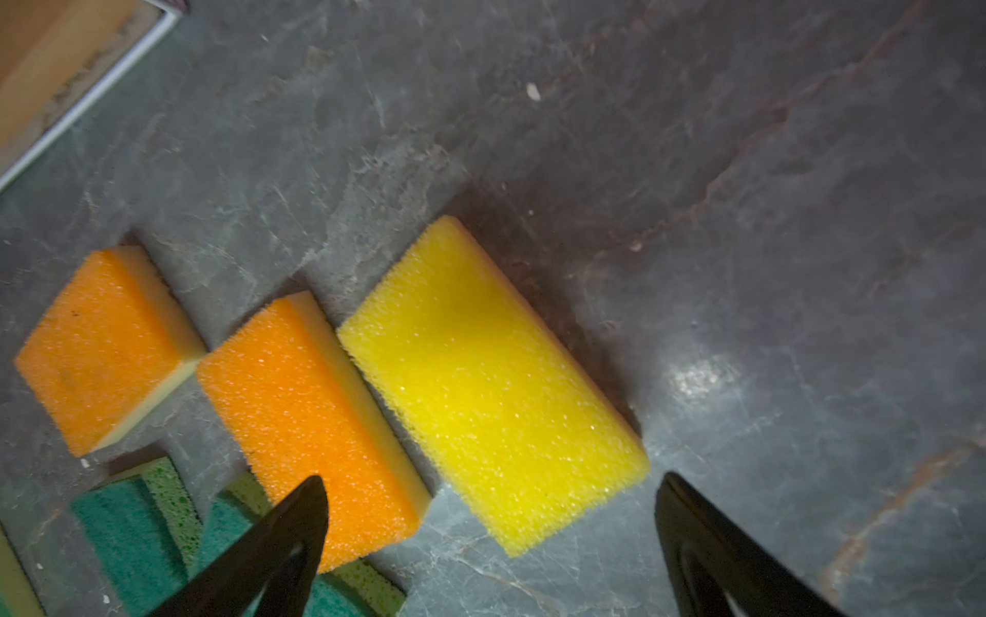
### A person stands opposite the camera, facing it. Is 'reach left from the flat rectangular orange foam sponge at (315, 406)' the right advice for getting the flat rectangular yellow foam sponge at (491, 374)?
yes

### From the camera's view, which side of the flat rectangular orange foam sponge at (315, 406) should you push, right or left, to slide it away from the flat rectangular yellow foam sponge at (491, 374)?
right

